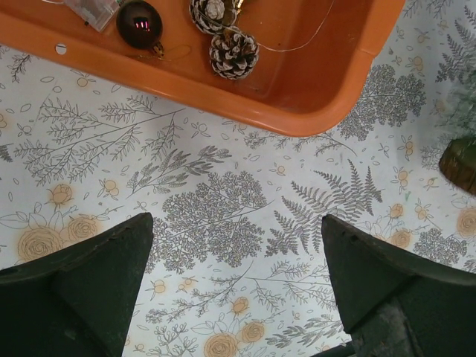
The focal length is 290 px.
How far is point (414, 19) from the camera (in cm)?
32.1
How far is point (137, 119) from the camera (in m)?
0.28
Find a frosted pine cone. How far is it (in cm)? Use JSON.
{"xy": [233, 50], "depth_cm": 23.7}
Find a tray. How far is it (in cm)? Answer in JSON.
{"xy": [298, 92], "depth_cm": 25.0}
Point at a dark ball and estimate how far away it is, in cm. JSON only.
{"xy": [139, 21], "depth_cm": 23.1}
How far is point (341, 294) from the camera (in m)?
0.12
